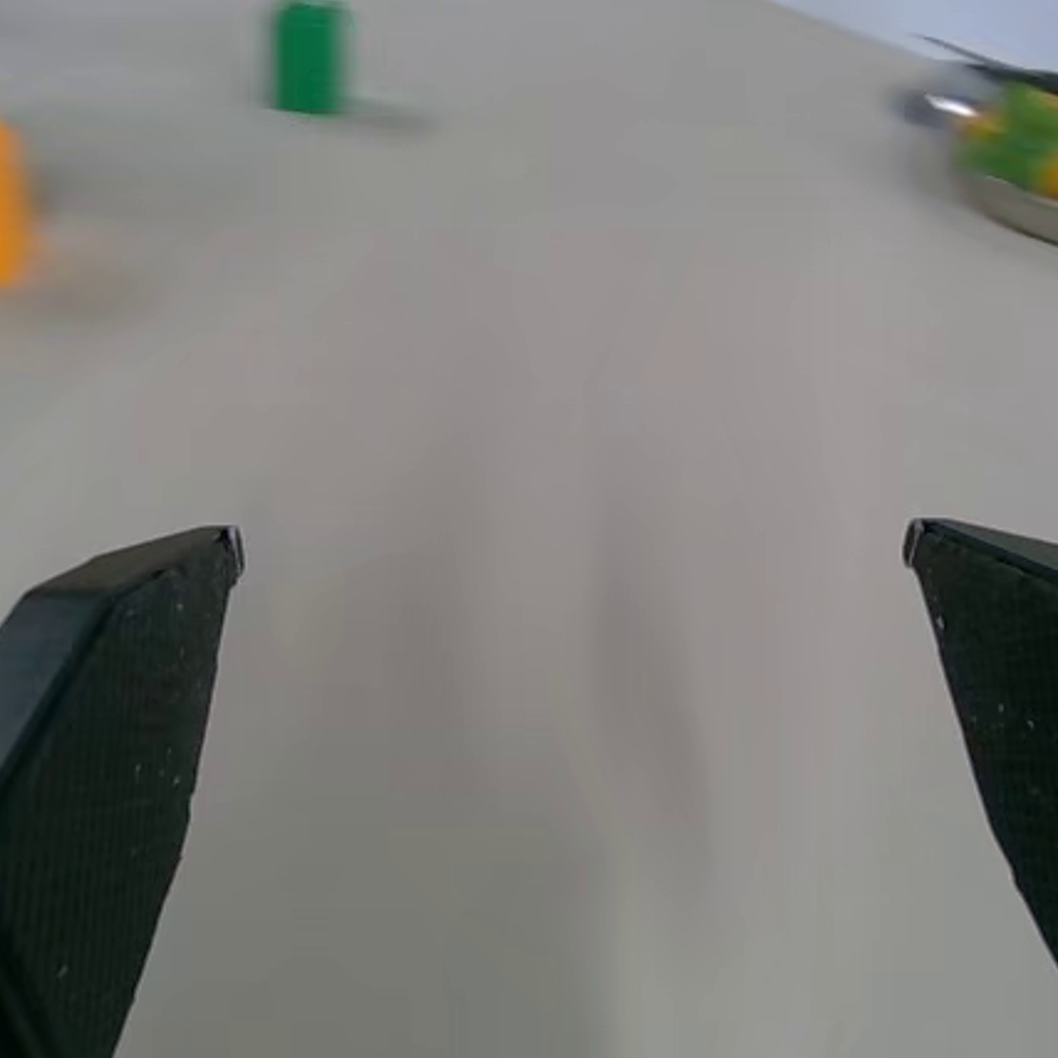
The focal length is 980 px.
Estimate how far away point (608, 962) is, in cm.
15.9
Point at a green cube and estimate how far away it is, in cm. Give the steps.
Pixel: (308, 28)
Opposite edges: (273, 56), (345, 56)
Size in pixels = 345 - 273 = 72 px
Actual size ≈ 3.1 cm
Distance from the camera = focal length × actual size / size in pixels = 980 × 3.1 / 72 = 42.2 cm
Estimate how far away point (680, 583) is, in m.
0.23
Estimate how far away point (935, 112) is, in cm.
54.9
